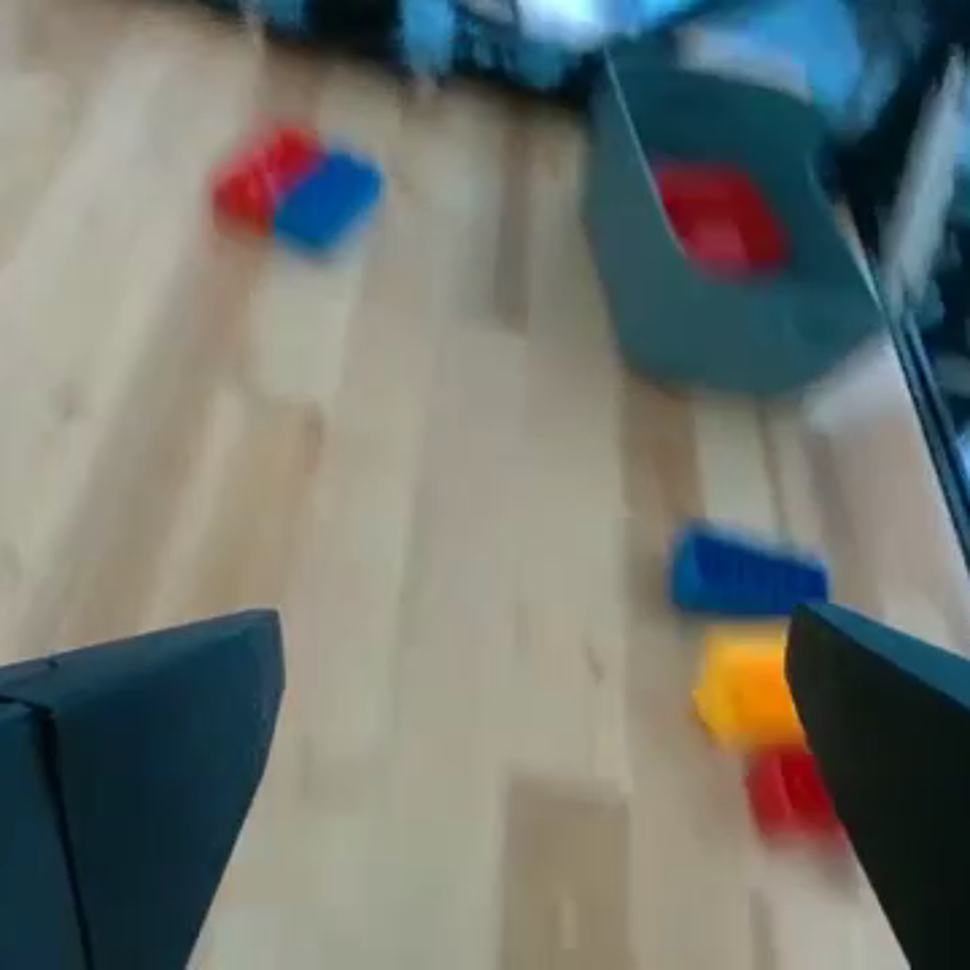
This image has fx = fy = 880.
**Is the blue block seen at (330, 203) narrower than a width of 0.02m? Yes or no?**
no

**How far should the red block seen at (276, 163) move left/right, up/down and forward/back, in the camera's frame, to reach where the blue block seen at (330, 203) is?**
0.028m to the right, 0.022m down and 0.004m back

